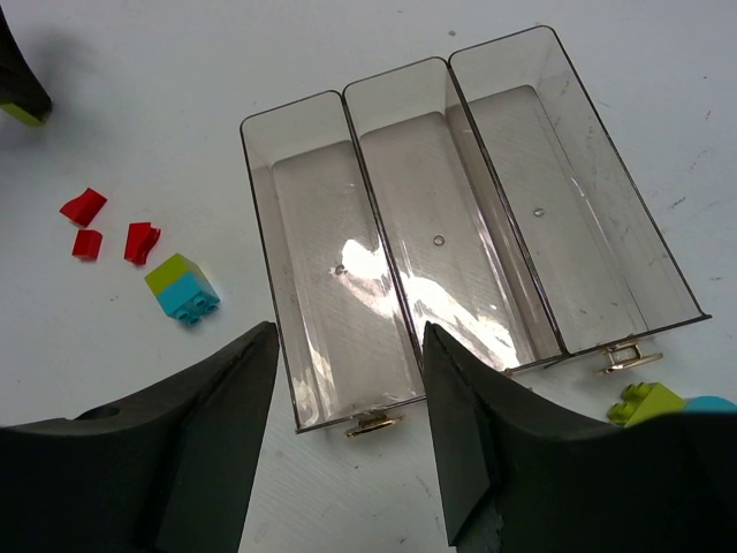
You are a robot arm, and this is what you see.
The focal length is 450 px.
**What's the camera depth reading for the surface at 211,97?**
419 mm

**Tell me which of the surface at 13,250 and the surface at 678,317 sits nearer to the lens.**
The surface at 678,317

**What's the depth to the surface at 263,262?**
362 mm

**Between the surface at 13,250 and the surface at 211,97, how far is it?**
226 mm

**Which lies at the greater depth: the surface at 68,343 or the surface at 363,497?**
The surface at 68,343

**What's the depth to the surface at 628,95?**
360 mm

